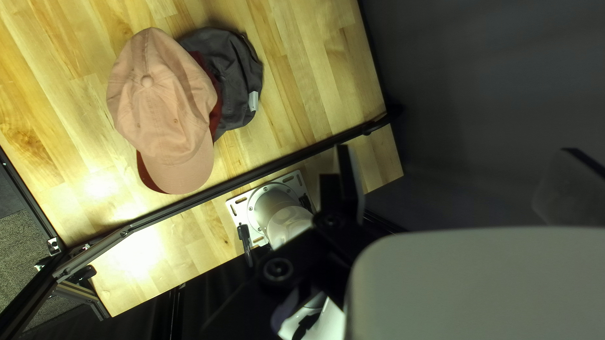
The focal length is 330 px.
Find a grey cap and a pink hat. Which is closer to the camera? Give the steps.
Grey cap: pixel (223, 46), depth ≈ 61.3 cm
Pink hat: pixel (160, 89), depth ≈ 52.2 cm
Comparison: 52.2 < 61.3
Closer to the camera: pink hat
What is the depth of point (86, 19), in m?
0.597
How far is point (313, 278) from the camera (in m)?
0.097
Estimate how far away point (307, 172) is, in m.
0.777
